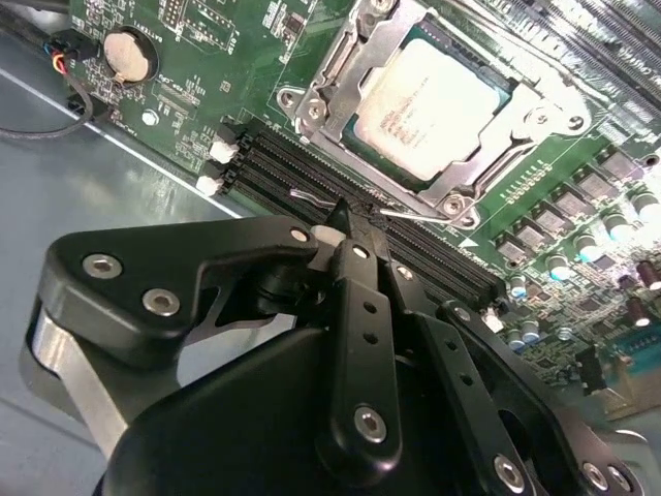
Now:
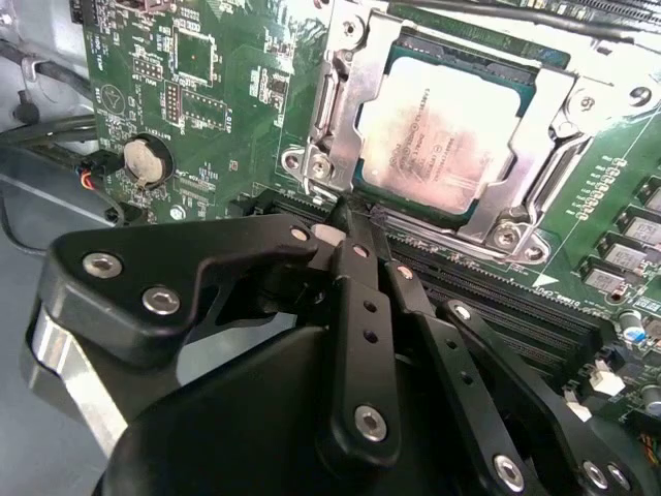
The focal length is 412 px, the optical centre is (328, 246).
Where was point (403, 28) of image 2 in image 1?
[427, 14]
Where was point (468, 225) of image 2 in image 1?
[427, 191]
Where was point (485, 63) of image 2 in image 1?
[480, 64]
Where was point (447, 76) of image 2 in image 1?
[449, 66]
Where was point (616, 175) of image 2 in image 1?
[542, 175]
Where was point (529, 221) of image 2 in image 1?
[473, 197]
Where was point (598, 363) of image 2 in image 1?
[489, 309]
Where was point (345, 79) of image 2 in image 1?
[363, 41]
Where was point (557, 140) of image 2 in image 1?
[512, 140]
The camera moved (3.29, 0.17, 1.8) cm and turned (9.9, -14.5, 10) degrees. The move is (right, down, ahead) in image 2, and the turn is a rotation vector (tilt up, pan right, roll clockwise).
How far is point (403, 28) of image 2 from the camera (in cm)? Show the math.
In image 1: (427, 14)
Lens distortion: small
With the camera's turn undone = (427, 14) rotated by (-9.9, 14.5, -10) degrees = (495, 64)
Parallax in x = 495 - 403 = 92 px
Pixels from centre = 495 - 328 = 167 px
Depth = (focal length × move right - pixels from centre × move ahead) / parallax = (412 × 3.29 - 167 × 1.8) / 92 = (1355.48 - 300.6) / 92 = 1054.88 / 92 = 11.5 cm
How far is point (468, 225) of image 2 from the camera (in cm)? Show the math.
In image 1: (427, 191)
Lens distortion: small
With the camera's turn undone = (427, 191) rotated by (-9.9, 14.5, -10) degrees = (539, 233)
Parallax in x = 539 - 468 = 71 px
Pixels from centre = 539 - 328 = 211 px
Depth = (focal length × move right - pixels from centre × move ahead) / parallax = (412 × 3.29 - 211 × 1.8) / 71 = (1355.48 - 379.8) / 71 = 975.68 / 71 = 13.7 cm
